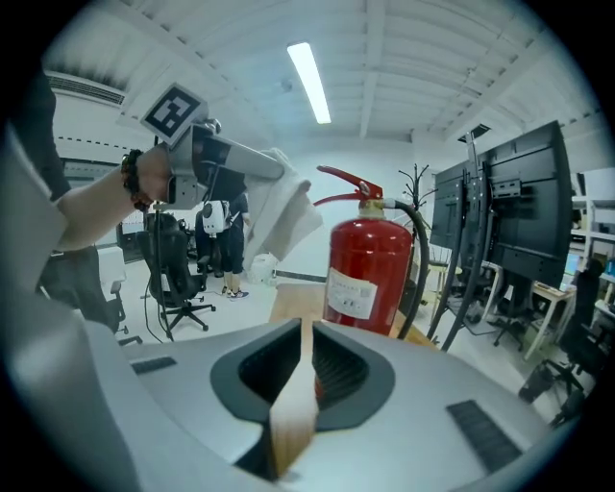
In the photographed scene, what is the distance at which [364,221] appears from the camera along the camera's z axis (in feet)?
0.615

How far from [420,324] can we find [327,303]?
2057mm

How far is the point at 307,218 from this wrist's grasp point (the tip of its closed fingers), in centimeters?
13.0

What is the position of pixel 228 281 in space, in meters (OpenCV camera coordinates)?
(-1.198, 0.573, 2.040)

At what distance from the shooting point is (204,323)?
1.219 metres

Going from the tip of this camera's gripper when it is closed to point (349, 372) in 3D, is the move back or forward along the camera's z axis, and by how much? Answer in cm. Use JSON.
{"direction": "back", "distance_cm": 4.6}

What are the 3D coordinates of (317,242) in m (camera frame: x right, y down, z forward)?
(0.210, -0.023, 2.629)

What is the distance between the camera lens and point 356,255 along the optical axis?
177 millimetres

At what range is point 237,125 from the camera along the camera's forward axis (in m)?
2.135

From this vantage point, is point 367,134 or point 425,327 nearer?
point 425,327

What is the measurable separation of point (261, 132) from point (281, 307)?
2839 millimetres

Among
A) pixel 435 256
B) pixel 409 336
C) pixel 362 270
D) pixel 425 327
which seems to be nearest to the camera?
pixel 362 270

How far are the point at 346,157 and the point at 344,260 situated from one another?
2712 mm

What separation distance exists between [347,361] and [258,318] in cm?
180.4

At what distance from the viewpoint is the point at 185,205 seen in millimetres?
152

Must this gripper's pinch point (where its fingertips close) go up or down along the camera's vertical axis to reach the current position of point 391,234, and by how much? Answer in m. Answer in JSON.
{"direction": "up", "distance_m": 0.064}

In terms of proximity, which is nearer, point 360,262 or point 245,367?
point 245,367

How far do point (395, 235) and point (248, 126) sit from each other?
127.73 inches

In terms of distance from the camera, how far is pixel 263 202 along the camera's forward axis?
193 millimetres

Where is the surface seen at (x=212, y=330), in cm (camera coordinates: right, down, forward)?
(-97.9, 90.7, 123.6)

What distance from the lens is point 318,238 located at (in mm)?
2615

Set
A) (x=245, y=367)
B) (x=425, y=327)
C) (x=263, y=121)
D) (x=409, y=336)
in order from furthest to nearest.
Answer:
(x=263, y=121) > (x=425, y=327) > (x=409, y=336) > (x=245, y=367)

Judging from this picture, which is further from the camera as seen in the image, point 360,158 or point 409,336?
point 360,158

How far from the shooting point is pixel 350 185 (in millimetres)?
2353

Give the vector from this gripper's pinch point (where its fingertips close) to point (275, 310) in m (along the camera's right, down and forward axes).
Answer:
(-0.129, 0.244, 0.495)

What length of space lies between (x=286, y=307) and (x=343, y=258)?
0.537 metres

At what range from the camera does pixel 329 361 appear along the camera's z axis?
7.8cm
